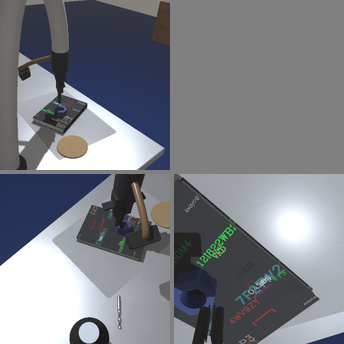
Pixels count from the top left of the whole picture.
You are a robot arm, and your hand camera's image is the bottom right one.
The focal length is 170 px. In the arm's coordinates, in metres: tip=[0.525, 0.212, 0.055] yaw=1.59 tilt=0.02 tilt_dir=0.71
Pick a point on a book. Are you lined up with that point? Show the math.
Book: at (220, 255)
Spot straight below the gripper: (213, 297)
Gap right in the picture ≈ 0.006 m
Gap up in the picture ≈ 0.034 m
Picture right, in the arm's axes = (cos(yaw), sin(yaw)) = (cos(1.59), sin(1.59)) = (-0.019, 1.000)
Picture up, in the arm's axes = (-sin(yaw), cos(yaw)) = (-1.000, -0.019)
Move = gap right · picture right + gap up · picture up = 0.006 · (-0.019, 1.000) + 0.034 · (-1.000, -0.019) = (-0.034, 0.005) m
Goal = tip + move = (0.525, 0.212) + (-0.034, 0.005) = (0.491, 0.217) m
Length of the move = √((-0.034)² + 0.005²) = 0.034 m
Lined up (within 0.02 m)? 0.034 ≥ 0.02, so no
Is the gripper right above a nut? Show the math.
Nut: at (191, 299)
Spot straight below the gripper: (213, 297)
Gap right in the picture ≈ -0.023 m
Gap up in the picture ≈ -0.014 m
Picture right, in the arm's axes = (cos(yaw), sin(yaw)) = (cos(1.59), sin(1.59)) = (-0.019, 1.000)
Picture up, in the arm's axes = (-sin(yaw), cos(yaw)) = (-1.000, -0.019)
Move = gap right · picture right + gap up · picture up = -0.023 · (-0.019, 1.000) + (-0.014) · (-1.000, -0.019) = (0.014, -0.023) m
Goal = tip + move = (0.525, 0.212) + (0.014, -0.023) = (0.539, 0.189) m
Length of the move = √(0.014² + (-0.023)²) = 0.027 m
Lined up (within 0.02 m)? 0.027 ≥ 0.02, so no
